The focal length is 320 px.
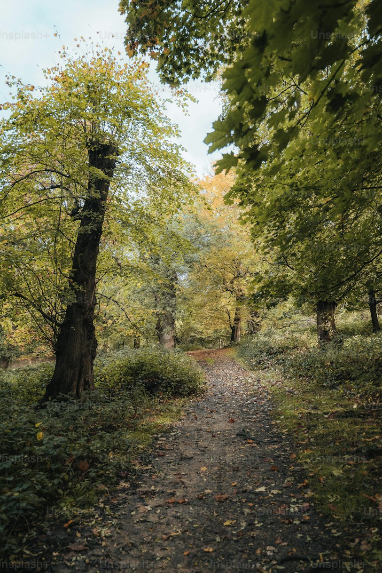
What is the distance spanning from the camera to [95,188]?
745cm

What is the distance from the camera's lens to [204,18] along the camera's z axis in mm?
3531

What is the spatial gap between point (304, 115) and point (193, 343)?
1455 inches

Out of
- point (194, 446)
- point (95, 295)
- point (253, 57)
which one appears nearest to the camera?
point (253, 57)

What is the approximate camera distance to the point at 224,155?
6.24ft

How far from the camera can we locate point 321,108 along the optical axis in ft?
7.49

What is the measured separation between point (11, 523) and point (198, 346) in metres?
30.3

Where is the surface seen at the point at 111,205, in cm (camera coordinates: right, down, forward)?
(-200, -207, 805)

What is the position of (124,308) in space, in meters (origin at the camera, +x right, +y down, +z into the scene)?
(-2.04, 0.65, 10.01)

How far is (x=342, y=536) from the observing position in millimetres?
3265

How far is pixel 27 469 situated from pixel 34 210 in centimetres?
534

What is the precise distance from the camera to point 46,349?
10813 millimetres

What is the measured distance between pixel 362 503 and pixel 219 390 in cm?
877

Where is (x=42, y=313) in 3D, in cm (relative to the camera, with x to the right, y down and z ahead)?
(-327, 57, 730)

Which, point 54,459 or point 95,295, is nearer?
point 54,459

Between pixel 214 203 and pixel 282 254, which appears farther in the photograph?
pixel 214 203

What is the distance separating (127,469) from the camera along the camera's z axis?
17.1 feet

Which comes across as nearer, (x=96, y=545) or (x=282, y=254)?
(x=96, y=545)

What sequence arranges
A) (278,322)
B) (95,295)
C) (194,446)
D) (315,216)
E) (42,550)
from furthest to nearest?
(278,322)
(95,295)
(194,446)
(315,216)
(42,550)

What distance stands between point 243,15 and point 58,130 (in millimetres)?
6513

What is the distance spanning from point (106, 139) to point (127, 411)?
6.58m

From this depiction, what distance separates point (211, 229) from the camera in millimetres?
22801

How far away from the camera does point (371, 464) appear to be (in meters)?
4.29
